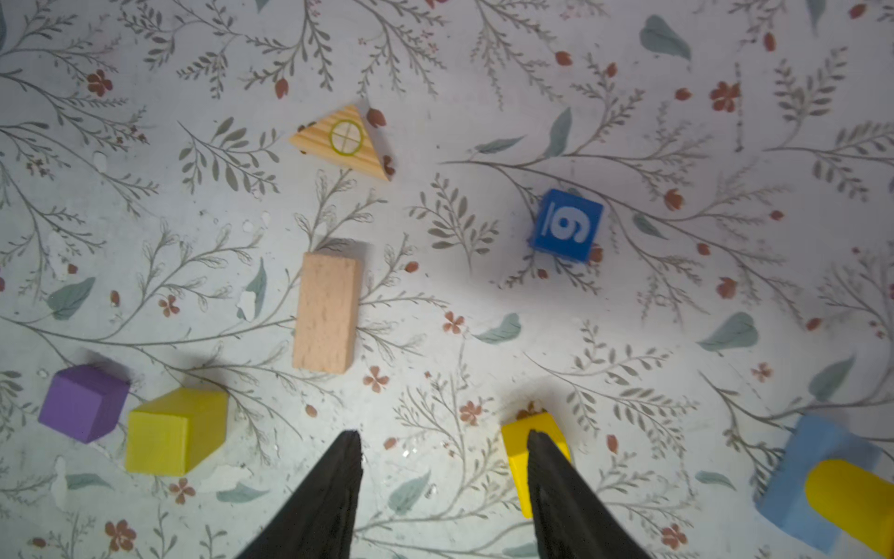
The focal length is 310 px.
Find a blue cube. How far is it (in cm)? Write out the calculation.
Location: (566, 228)
Endpoints: (539, 217), (594, 234)
Size in pixels = √((594 - 539)² + (234 - 217)²) = 58 px
Actual size ≈ 3.0 cm
Distance = focal length · actual size / size in pixels = 310 · 3.0 / 58 = 16.0 cm
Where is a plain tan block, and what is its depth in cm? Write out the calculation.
Location: (330, 274)
Endpoints: (320, 371), (333, 255)
Size in pixels = √((333 - 320)² + (371 - 255)²) = 117 px
Actual size ≈ 6.0 cm
Distance = focal length · actual size / size in pixels = 310 · 6.0 / 117 = 15.9 cm
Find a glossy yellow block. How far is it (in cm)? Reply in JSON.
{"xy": [178, 426], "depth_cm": 15.5}
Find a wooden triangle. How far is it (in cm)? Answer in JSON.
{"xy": [336, 140], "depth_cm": 16.6}
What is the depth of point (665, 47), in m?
0.175
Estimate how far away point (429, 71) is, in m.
0.178
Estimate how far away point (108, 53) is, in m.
0.182
